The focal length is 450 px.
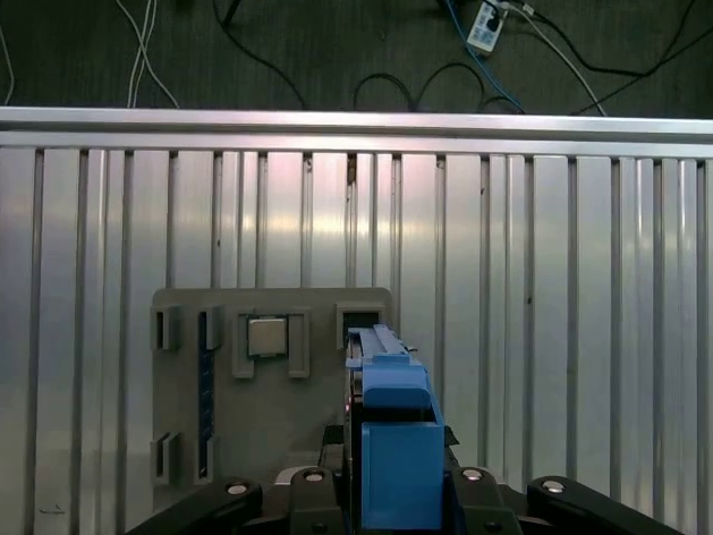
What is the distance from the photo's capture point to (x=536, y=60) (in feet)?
4.177

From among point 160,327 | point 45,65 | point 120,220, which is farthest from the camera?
point 45,65

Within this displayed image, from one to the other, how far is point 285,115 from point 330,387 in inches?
9.60

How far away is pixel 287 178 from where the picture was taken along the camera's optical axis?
1.324ft

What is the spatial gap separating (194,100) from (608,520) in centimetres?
136.4

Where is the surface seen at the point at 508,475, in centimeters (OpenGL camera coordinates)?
(13.5, -18.5, -39.6)

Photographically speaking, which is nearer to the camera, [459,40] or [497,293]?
[497,293]

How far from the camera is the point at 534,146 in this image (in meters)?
0.406

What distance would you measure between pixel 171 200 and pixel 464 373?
305 mm

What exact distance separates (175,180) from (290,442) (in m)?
0.254

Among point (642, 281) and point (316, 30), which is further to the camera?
point (316, 30)

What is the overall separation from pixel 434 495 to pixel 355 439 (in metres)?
0.024

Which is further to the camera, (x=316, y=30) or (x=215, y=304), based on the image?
(x=316, y=30)

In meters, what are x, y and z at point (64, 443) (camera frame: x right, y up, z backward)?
(-0.258, -0.155, -0.390)

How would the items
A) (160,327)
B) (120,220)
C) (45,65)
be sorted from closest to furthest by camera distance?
1. (160,327)
2. (120,220)
3. (45,65)

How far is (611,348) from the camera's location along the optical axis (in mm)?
402

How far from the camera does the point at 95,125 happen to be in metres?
0.402

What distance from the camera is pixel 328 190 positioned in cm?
40.4

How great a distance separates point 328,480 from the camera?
10.6 centimetres

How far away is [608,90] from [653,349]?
3.749 ft

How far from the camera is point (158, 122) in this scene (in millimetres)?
400

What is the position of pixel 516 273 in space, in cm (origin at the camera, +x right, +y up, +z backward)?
(14.4, -0.6, -40.4)

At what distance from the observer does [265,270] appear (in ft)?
1.312
